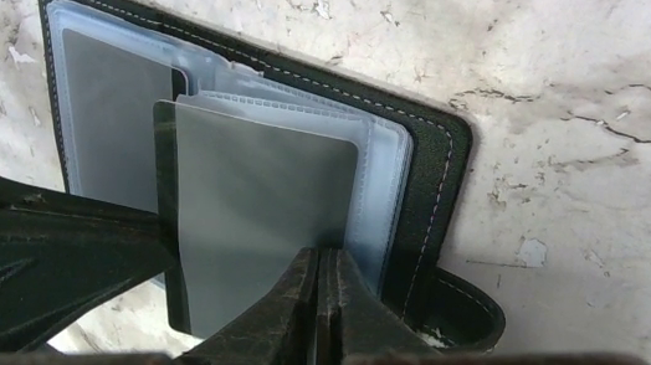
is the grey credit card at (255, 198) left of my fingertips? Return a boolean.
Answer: true
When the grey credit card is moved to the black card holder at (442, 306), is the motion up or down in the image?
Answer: down
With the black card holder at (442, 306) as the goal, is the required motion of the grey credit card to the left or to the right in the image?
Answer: right
